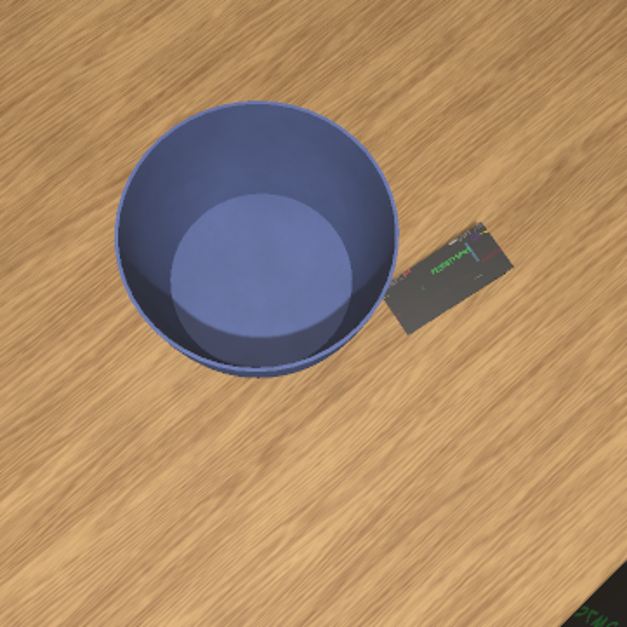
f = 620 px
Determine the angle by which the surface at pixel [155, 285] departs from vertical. Roughly 10°.
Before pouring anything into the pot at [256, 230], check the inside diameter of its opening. Roughly 0.16 m.
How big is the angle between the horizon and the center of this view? Roughly 77°.
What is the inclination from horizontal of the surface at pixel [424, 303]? Roughly 12°.
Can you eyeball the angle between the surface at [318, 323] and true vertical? Roughly 90°.
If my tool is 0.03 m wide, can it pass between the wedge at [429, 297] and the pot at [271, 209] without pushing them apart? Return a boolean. False
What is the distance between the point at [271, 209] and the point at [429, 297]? Roughly 0.14 m.
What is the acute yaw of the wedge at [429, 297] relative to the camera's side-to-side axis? Roughly 33°.
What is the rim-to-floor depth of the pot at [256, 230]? Roughly 0.11 m.
